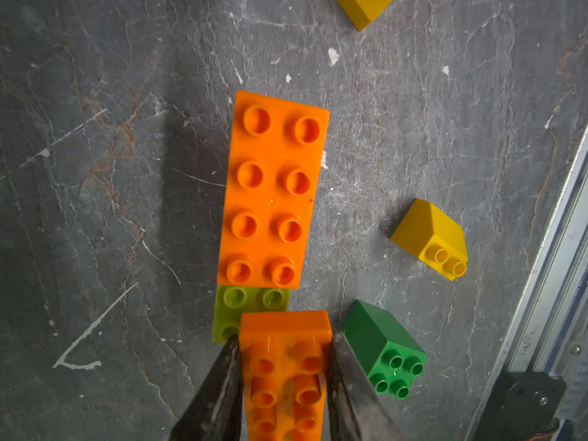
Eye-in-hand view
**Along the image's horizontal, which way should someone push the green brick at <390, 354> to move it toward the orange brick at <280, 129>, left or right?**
left

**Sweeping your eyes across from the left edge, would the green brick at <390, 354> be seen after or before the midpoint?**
after

